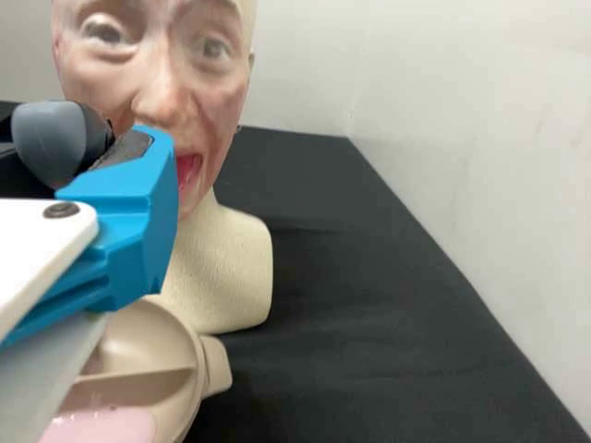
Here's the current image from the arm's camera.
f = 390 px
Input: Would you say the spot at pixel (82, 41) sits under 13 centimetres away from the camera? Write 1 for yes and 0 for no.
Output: 0
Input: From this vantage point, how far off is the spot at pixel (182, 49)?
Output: 22.8 centimetres.
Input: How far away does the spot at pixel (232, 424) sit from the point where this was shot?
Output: 29.7 centimetres.
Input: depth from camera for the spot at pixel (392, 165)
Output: 72.9 centimetres.
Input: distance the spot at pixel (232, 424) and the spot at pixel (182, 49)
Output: 26.0 centimetres.
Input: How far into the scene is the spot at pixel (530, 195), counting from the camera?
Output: 41.6 centimetres.
